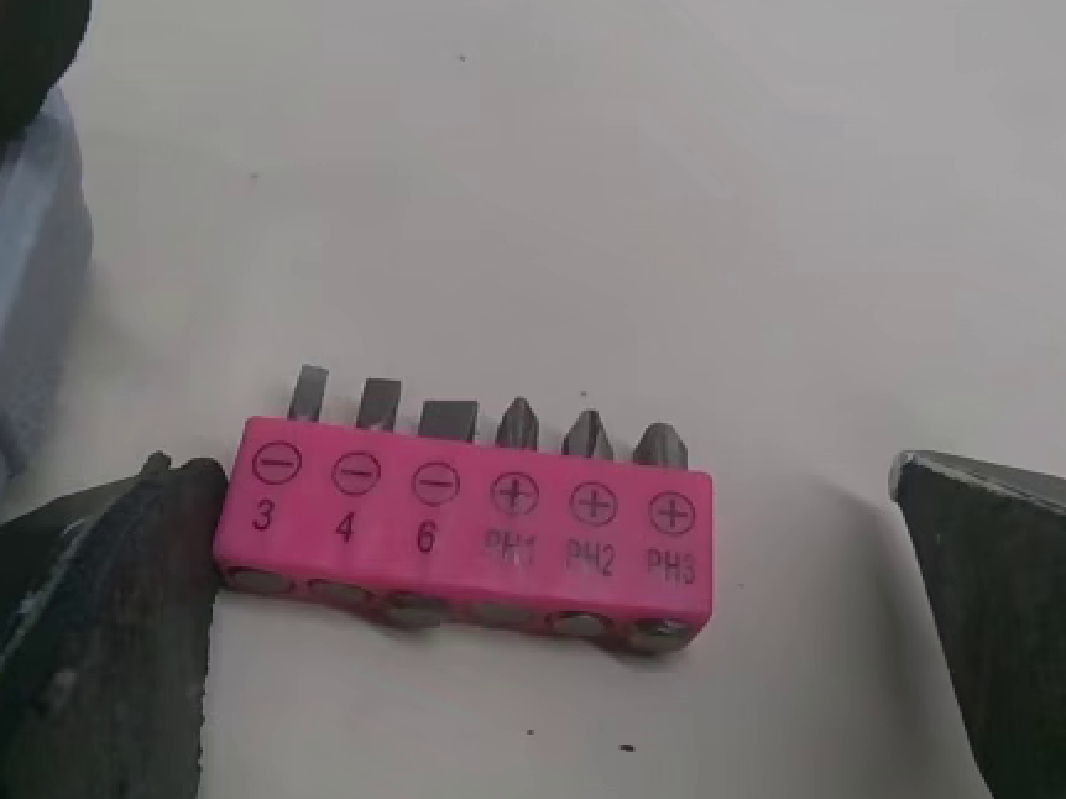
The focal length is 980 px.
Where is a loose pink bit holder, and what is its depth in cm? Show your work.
Pixel: (476, 540)
Endpoints: (231, 476), (712, 554)
Size in pixels = √((712 - 231)² + (554 - 476)²) = 487 px
Real size ≈ 4.7 cm
Distance from the camera = focal length · real size / size in pixels = 980 · 4.7 / 487 = 9.5 cm
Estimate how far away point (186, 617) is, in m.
0.087
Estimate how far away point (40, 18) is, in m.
0.093
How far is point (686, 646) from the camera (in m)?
0.095
